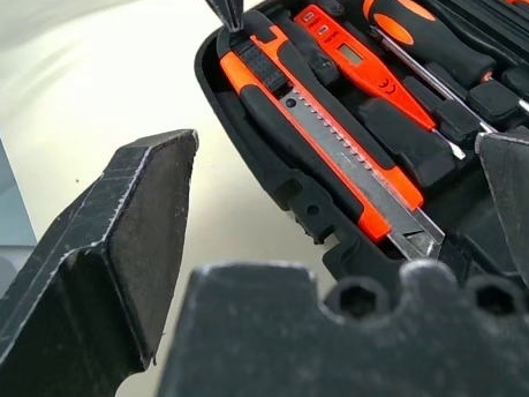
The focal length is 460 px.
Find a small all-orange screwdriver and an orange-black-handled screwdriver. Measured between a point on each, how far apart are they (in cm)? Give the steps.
Small all-orange screwdriver: at (348, 52), depth ≈ 23.7 cm
Orange-black-handled screwdriver: at (412, 24), depth ≈ 24.0 cm
Gap in the image plane ≈ 3.7 cm
Depth gap = 24.0 − 23.7 = 0.3 cm
Straight-line distance = √(gap in the image plane² + depth gap²) = √(3.7² + 0.3²) = 3.7 cm
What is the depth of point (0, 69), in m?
0.286
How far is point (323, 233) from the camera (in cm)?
18.0
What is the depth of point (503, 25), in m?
0.230
